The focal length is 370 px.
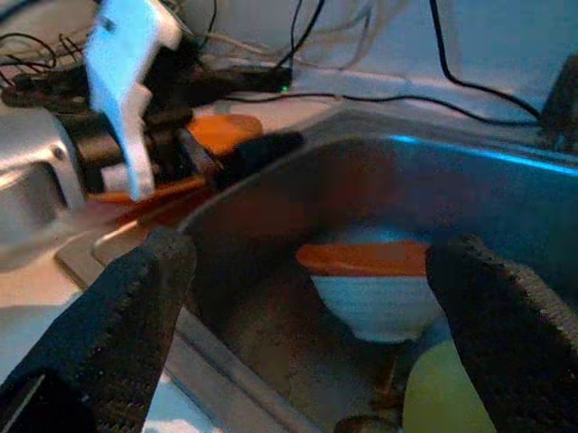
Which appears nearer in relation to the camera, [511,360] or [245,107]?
[511,360]

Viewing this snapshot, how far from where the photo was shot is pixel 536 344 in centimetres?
6.5

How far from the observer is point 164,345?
0.083m

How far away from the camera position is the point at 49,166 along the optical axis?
0.612 feet

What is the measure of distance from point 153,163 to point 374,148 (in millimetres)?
308

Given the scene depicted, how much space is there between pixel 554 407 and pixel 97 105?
0.814 ft

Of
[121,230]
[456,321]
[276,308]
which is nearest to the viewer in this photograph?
[456,321]

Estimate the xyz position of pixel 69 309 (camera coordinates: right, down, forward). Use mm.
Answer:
(-40, 18, 65)

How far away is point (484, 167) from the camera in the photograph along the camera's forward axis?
0.406 m

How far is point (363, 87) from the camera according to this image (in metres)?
0.562

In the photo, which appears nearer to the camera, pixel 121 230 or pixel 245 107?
pixel 121 230

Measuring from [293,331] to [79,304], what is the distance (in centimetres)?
36.8

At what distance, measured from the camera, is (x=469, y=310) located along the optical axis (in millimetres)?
84

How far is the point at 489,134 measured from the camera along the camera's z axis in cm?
42.8

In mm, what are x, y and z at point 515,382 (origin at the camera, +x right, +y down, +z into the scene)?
(43, 33, 69)

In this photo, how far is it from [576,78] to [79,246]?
47.3cm

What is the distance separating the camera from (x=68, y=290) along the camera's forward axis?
0.847 feet
